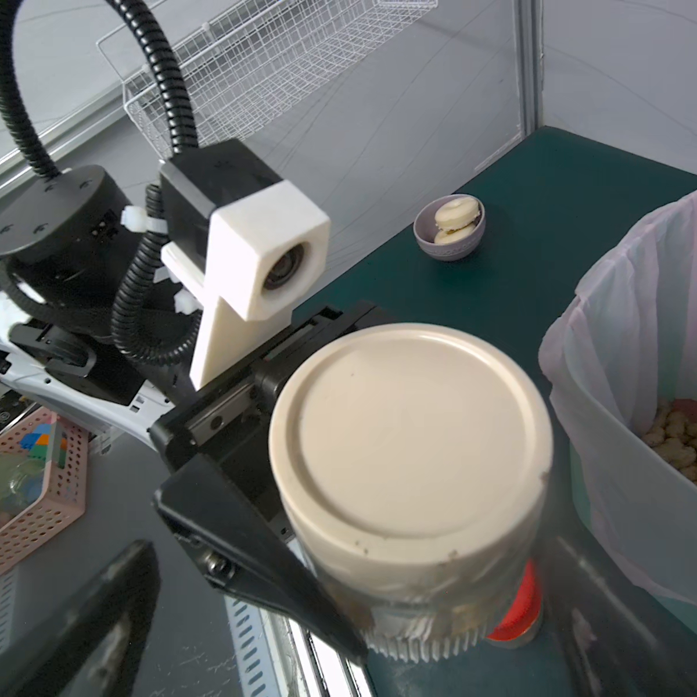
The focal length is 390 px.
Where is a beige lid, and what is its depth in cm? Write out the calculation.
Position in the image: (410, 431)
Opposite edges: (281, 498), (546, 410)
Apparent size = sqrt((546 - 281)**2 + (498 - 410)**2) = 279 px
Real size ~ 7.3 cm
Distance from the camera = focal length * real size / apparent size = 390 * 7.3 / 279 = 10.2 cm
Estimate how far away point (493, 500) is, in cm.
9.4
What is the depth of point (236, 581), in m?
0.142
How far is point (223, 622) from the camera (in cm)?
46.9
